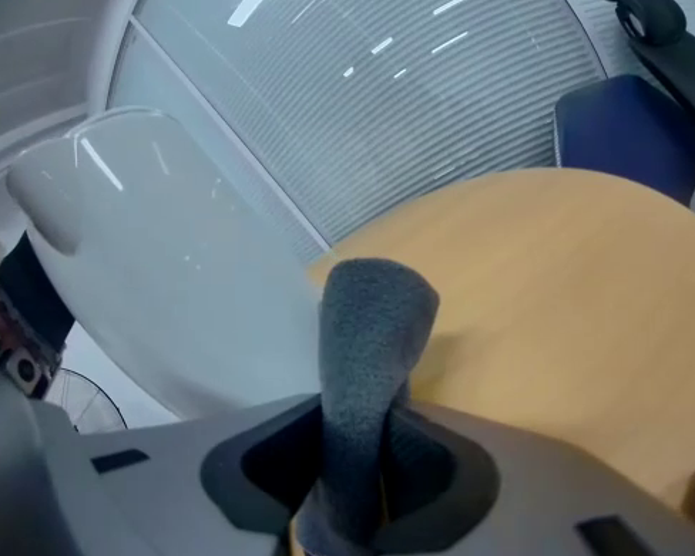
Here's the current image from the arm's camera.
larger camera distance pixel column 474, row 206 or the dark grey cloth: Pixel column 474, row 206
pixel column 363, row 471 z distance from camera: 74 mm
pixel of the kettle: Not in the image
